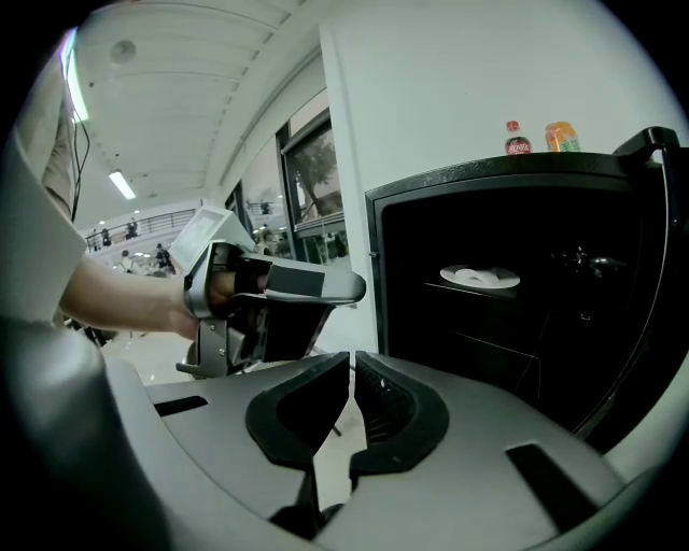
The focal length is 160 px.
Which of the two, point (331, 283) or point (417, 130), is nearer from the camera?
point (331, 283)

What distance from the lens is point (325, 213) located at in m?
1.204

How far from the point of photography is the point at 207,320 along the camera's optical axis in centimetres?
10.1

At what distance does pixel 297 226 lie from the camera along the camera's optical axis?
1401 millimetres

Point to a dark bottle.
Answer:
(518, 139)

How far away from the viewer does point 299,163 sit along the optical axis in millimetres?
1214

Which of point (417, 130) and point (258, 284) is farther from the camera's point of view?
point (417, 130)

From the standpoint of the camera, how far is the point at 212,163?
211.6 centimetres

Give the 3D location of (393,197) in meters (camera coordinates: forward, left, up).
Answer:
(0.216, -0.063, 0.107)

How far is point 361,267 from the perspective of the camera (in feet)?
2.411

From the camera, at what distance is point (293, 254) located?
1495 millimetres

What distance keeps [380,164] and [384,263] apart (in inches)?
19.30

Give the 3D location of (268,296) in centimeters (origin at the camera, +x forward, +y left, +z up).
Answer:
(10.8, 5.7, -1.7)

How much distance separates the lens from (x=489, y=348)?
341 mm

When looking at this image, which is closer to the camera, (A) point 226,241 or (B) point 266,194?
(A) point 226,241

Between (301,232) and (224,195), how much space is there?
2668 mm

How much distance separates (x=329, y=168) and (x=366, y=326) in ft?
3.565

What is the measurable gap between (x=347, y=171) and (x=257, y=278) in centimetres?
68.2
